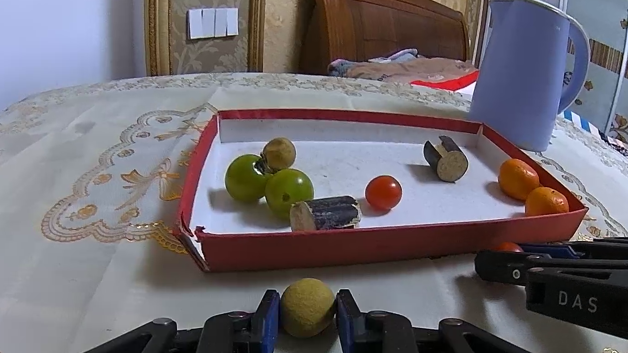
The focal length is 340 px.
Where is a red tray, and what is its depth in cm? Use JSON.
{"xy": [355, 251], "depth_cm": 19.3}
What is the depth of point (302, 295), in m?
0.142
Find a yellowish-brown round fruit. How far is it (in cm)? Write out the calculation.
Position in the image: (308, 308)
Edge pixels: (307, 278), (307, 338)
Span in the image = 338 − 278 = 60 px
Real span ≈ 2.7 cm
Depth = focal length × real span ÷ span in the image = 340 × 2.7 ÷ 60 = 15.3 cm
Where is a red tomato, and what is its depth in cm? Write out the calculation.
Position in the image: (383, 193)
Edge pixels: (368, 205), (398, 181)
Span in the image = √((398 − 368)² + (205 − 181)²) = 38 px
Real span ≈ 3.0 cm
Depth = focal length × real span ÷ span in the image = 340 × 3.0 ÷ 38 = 26.8 cm
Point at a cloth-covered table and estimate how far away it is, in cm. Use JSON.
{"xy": [82, 259], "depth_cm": 18.6}
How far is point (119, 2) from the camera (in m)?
0.699
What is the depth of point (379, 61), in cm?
133.2
